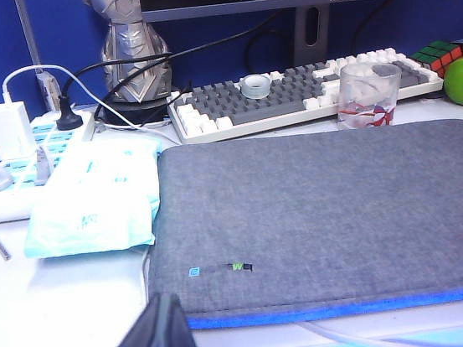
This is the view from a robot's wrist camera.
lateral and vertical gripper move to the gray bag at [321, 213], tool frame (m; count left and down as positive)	[-0.119, 0.148]
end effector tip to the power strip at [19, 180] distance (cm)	40.5
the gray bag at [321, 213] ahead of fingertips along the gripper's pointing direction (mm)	219
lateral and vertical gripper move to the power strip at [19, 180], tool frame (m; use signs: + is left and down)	[0.206, 0.171]
